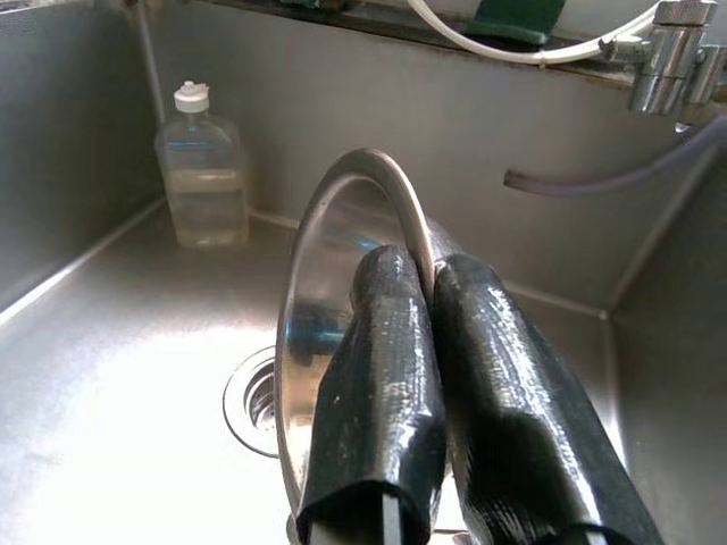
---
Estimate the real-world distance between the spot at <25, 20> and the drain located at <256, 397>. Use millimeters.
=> Approximately 343 millimetres.
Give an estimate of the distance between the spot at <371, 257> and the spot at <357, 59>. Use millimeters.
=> Approximately 359 millimetres.
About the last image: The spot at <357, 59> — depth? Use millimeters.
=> Approximately 399 millimetres.
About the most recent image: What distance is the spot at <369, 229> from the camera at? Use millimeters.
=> Approximately 161 millimetres.
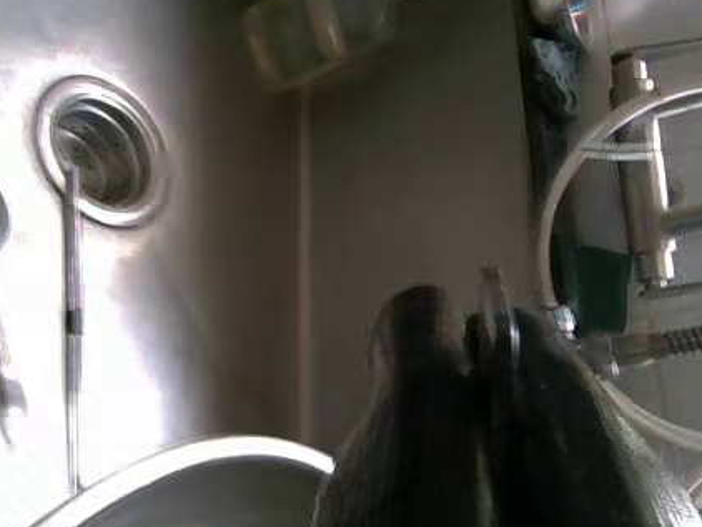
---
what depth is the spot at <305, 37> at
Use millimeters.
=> Approximately 598 millimetres.
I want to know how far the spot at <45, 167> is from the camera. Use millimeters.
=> Approximately 433 millimetres.
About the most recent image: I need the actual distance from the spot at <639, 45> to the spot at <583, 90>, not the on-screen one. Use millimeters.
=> Approximately 54 millimetres.
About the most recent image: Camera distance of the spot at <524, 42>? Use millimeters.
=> Approximately 539 millimetres.
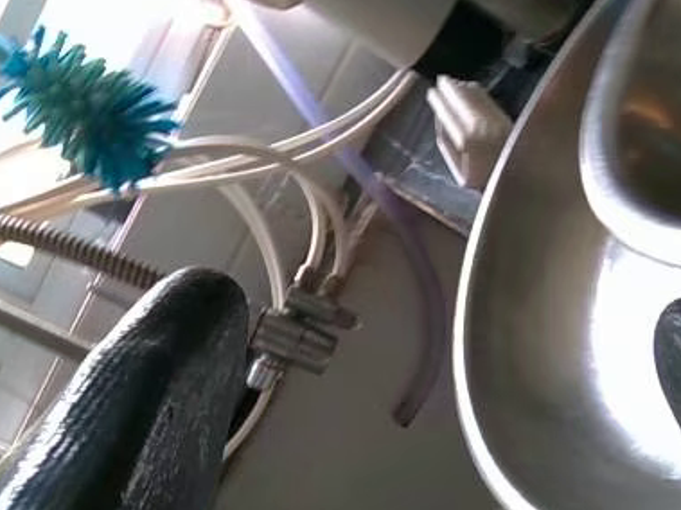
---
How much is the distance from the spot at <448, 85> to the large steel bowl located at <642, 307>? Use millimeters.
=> Approximately 201 millimetres.
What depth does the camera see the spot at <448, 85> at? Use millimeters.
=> Approximately 350 millimetres.
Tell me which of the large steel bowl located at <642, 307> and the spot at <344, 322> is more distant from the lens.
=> The spot at <344, 322>.
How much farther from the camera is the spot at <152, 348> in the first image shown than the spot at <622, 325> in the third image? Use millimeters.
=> 212 millimetres.
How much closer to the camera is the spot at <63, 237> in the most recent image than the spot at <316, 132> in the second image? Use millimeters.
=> 286 millimetres.
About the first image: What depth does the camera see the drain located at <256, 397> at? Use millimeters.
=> Approximately 371 millimetres.
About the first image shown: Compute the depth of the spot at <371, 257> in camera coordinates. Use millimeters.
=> Approximately 89 millimetres.
